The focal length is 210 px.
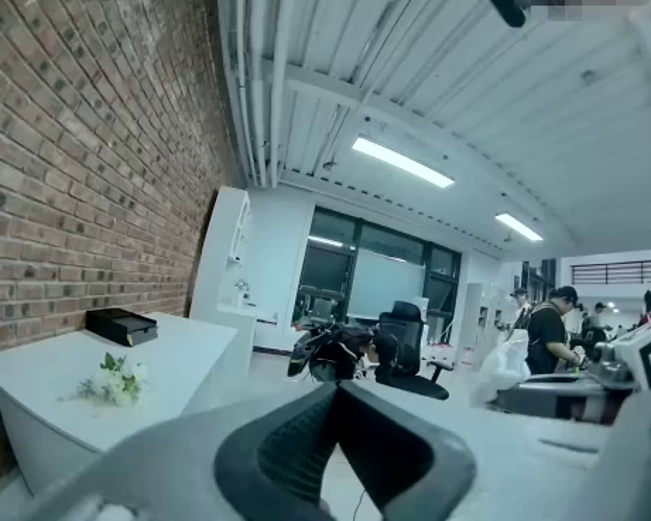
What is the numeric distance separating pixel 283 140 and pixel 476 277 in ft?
14.75

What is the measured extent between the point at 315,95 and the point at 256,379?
2817 mm

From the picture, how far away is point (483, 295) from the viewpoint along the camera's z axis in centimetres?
357.8

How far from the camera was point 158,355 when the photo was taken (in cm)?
66.8

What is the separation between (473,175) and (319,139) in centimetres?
201.3

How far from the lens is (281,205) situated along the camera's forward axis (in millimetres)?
3300

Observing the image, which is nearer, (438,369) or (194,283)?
(438,369)

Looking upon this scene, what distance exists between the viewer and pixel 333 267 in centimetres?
374.1

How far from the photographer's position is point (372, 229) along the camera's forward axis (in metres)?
3.98

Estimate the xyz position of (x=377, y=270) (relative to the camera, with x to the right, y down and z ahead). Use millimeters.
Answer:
(980, 179, 3945)

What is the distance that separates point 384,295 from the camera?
3.95 meters

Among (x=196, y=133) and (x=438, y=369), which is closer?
(x=196, y=133)

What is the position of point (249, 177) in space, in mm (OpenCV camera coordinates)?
(-1148, -1265, 3087)

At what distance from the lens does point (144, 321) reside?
810 millimetres

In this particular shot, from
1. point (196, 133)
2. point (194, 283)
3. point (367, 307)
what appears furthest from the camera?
point (367, 307)

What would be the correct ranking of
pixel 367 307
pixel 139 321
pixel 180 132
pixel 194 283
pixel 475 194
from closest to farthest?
pixel 139 321
pixel 180 132
pixel 194 283
pixel 475 194
pixel 367 307

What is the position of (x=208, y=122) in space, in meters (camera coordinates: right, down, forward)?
(-0.869, -1.036, 1.364)

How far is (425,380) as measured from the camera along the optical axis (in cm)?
163.9

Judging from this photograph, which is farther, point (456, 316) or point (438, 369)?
point (456, 316)

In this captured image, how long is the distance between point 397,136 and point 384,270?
2449 mm

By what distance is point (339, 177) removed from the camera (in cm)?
328.9

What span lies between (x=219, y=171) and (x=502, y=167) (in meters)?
3.12

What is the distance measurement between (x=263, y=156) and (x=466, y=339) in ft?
15.51
